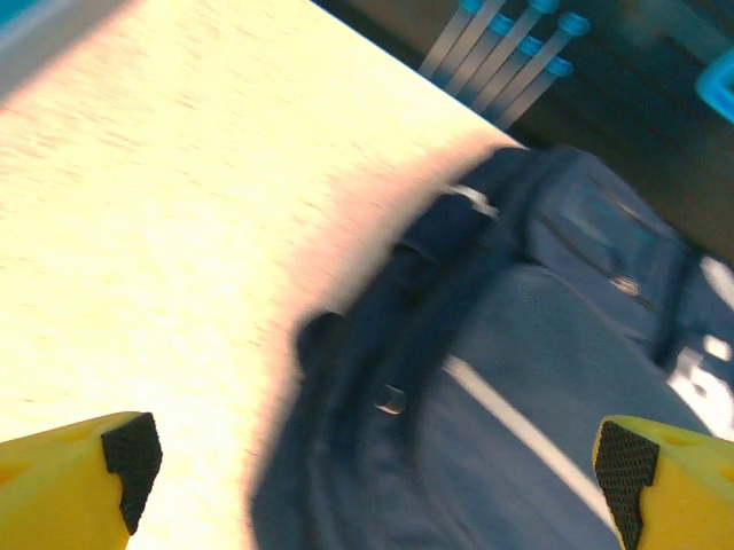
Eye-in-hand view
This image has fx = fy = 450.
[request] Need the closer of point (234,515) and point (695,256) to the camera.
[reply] Point (234,515).
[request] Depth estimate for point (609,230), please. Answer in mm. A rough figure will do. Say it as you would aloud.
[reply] Three hundred fifty-six millimetres.
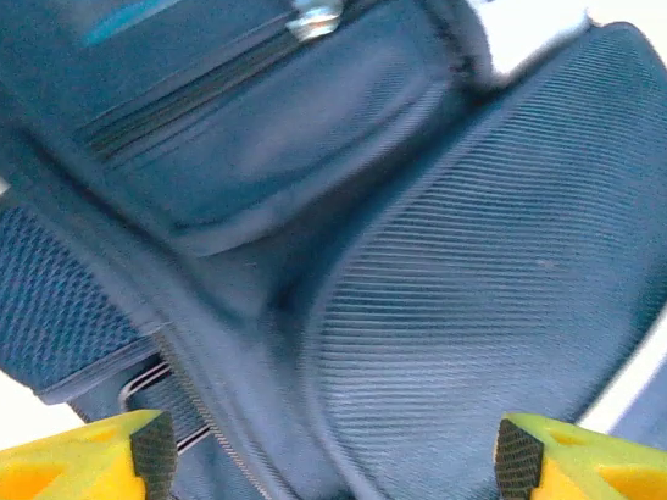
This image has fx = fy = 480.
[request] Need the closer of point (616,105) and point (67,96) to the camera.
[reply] Point (67,96).
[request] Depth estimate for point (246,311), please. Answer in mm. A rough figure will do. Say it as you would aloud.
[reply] One hundred forty-four millimetres.
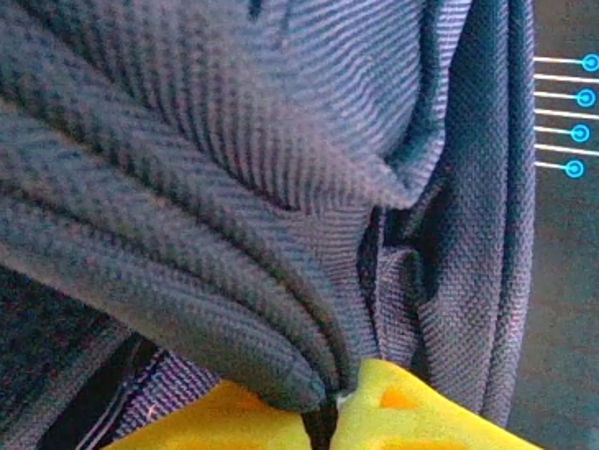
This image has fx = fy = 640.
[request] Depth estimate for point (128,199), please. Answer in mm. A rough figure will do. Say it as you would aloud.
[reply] Fifty-nine millimetres.
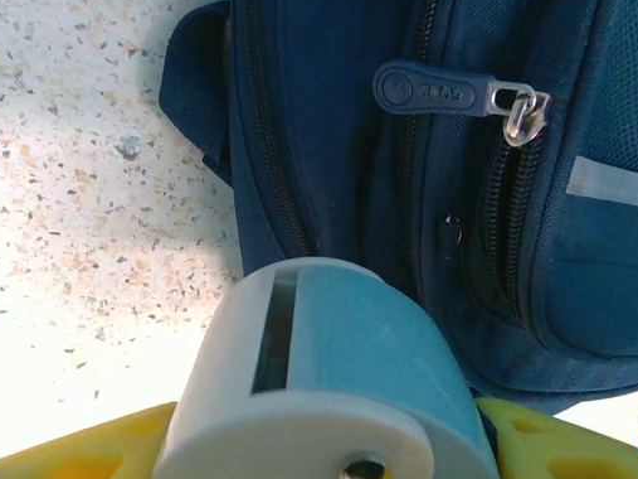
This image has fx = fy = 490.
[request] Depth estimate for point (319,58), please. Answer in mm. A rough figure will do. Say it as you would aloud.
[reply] One hundred thirty-seven millimetres.
